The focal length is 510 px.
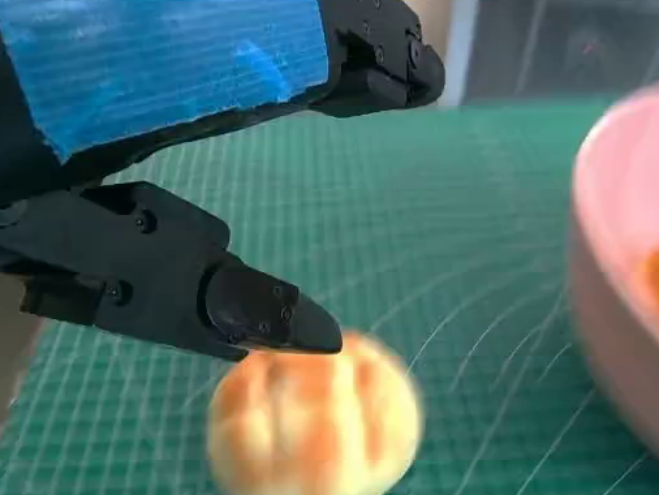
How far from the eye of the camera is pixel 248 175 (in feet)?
1.099

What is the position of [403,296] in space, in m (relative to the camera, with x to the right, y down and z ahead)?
(0.038, 0.025, 0.266)

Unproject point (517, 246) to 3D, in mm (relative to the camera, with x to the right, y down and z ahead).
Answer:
(108, 0, 290)

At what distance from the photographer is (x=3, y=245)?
0.067 m

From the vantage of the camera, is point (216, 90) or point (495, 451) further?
point (495, 451)

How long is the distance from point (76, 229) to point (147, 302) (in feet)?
0.056

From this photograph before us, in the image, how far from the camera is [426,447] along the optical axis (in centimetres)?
21.2

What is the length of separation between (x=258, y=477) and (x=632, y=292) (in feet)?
0.419

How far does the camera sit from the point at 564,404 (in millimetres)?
224

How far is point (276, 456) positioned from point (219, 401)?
3.1 centimetres

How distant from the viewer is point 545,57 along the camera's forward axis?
1.117m

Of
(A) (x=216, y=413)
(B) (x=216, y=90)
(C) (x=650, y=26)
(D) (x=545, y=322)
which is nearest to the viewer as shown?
(B) (x=216, y=90)

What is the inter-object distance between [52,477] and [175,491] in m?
0.050

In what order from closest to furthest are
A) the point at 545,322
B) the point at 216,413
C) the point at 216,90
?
the point at 216,90, the point at 216,413, the point at 545,322

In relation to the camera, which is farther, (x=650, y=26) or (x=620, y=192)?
(x=650, y=26)

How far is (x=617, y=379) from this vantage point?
16.4 cm

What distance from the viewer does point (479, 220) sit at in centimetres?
30.5

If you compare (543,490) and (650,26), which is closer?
(543,490)

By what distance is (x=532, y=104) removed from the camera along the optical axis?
0.397 m

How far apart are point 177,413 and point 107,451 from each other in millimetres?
30

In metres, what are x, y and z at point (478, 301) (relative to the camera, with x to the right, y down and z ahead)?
(0.077, 0.028, 0.264)

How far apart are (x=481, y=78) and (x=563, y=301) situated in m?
1.032

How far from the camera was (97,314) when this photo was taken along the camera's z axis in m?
0.079
